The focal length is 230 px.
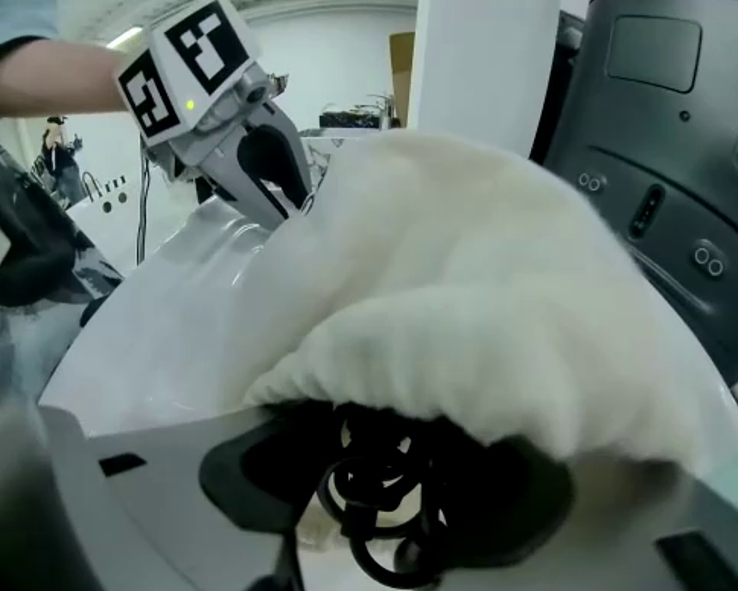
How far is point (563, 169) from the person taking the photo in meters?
0.323

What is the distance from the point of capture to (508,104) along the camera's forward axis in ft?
0.979

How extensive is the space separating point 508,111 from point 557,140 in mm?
135

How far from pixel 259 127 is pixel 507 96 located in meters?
0.427

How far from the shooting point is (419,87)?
1.048 ft

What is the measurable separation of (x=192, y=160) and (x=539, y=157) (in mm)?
615

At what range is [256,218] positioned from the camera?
0.185m

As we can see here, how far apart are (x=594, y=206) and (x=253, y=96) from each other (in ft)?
1.636

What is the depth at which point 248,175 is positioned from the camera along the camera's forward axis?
16.4 centimetres

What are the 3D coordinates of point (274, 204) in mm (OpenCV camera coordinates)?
(-84, -78, 188)

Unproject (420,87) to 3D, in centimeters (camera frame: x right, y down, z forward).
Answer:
(8.3, -36.3, 30.9)

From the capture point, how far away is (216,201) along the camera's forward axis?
23.9 centimetres

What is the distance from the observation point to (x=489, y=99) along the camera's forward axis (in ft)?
0.983

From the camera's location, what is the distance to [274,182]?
21.7cm

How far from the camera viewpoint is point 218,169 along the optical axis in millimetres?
141

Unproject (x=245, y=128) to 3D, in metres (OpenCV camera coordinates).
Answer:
(-0.103, -0.133, 0.150)
